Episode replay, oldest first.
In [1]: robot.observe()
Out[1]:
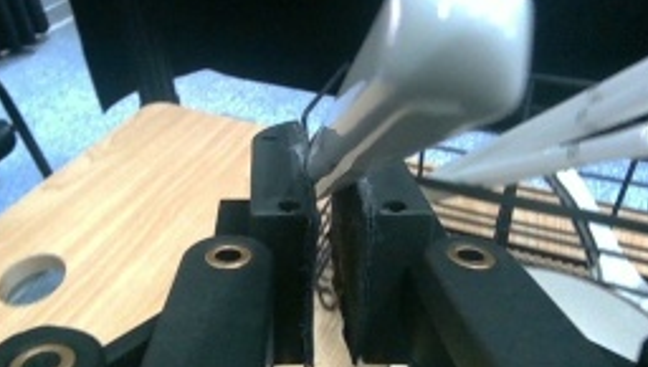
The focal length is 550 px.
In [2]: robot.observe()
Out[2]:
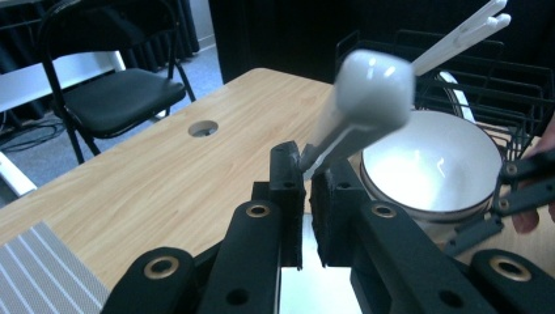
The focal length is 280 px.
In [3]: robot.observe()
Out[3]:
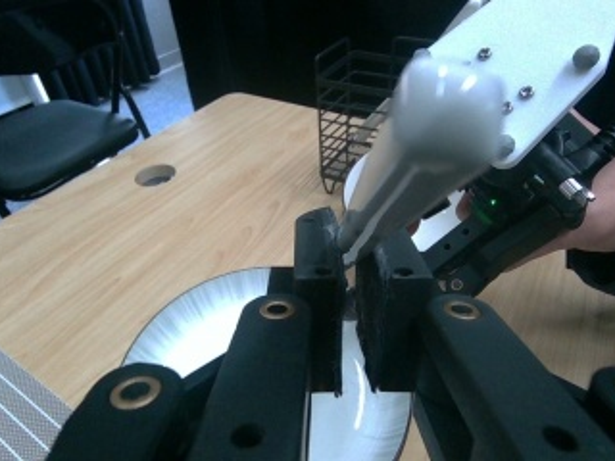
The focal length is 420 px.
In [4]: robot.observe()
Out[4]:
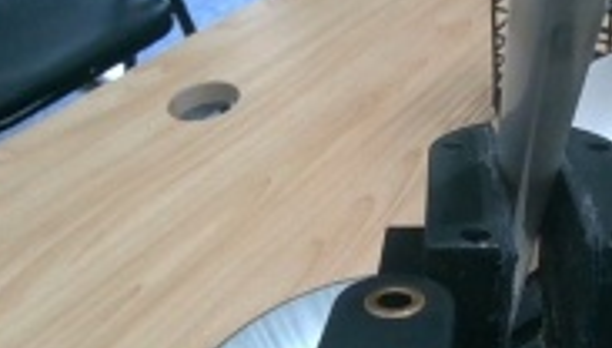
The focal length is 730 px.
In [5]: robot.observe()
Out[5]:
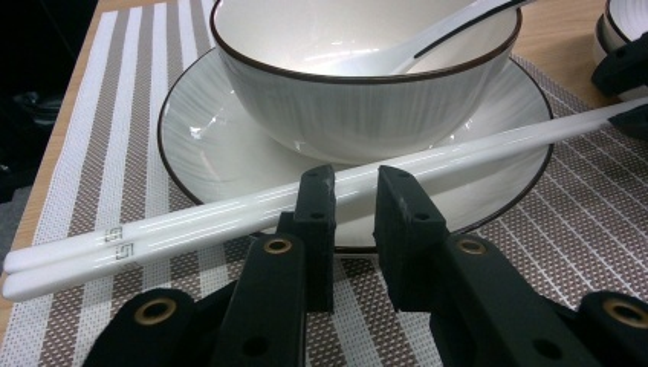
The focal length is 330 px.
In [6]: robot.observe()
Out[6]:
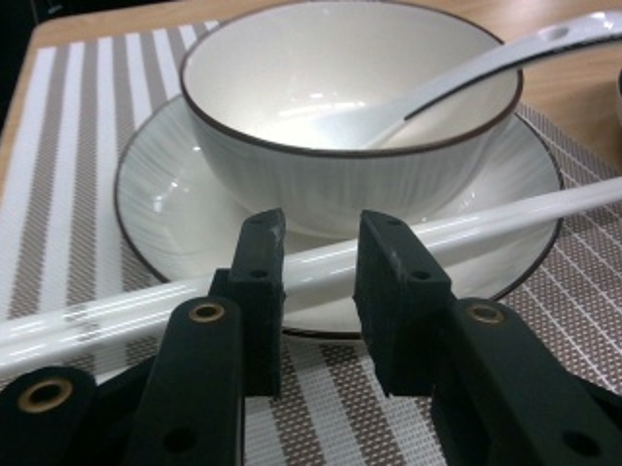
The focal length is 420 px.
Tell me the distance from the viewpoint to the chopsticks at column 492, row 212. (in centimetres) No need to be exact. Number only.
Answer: 15
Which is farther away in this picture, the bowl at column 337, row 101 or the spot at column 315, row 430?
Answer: bowl at column 337, row 101
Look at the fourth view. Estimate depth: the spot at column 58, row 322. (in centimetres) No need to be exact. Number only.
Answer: 39
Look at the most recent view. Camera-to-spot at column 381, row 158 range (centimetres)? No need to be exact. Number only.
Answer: 11
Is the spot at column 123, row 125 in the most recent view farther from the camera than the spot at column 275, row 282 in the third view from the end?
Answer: No
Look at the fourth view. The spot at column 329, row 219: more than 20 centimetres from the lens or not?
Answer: Yes
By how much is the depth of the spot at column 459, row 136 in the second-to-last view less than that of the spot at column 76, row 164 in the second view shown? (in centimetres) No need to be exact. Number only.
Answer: 124
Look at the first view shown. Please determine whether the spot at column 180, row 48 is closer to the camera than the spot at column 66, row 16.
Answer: Yes
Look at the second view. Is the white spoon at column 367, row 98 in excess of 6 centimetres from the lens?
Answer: No
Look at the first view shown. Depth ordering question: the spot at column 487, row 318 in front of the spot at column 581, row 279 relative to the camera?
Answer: Yes
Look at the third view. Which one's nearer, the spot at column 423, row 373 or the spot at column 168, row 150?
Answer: spot at column 423, row 373
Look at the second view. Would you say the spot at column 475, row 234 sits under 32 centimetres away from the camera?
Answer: Yes
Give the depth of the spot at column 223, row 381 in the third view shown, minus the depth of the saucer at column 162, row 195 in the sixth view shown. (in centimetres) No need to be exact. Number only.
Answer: -13
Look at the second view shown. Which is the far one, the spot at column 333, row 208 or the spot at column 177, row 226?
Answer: spot at column 177, row 226
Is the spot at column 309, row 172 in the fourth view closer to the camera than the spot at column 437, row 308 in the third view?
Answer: No
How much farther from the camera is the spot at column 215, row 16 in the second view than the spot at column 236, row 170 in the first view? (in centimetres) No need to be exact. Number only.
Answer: 84
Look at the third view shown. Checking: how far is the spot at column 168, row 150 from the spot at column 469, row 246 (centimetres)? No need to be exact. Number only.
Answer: 46
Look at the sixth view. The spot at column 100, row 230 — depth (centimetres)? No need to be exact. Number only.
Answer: 19
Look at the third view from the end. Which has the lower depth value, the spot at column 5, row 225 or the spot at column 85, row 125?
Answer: spot at column 5, row 225
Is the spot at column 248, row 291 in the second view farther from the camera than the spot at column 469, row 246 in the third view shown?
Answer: No
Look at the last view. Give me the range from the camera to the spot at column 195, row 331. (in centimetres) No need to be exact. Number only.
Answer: 6
